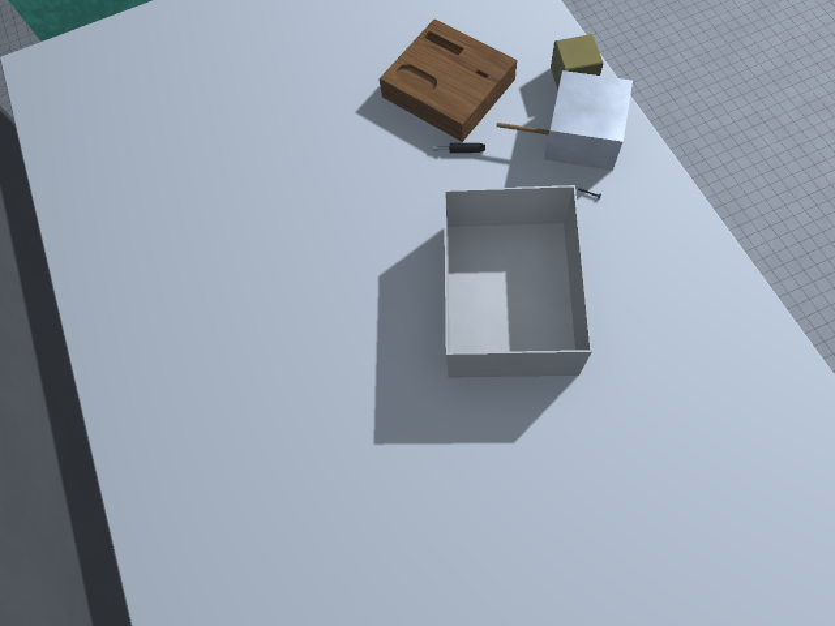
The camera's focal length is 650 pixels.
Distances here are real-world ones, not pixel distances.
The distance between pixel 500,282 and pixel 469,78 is 9 in.
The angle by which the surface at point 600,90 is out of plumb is 90°.
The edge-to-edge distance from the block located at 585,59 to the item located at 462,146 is 4 in.
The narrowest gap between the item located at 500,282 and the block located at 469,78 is 4 in.
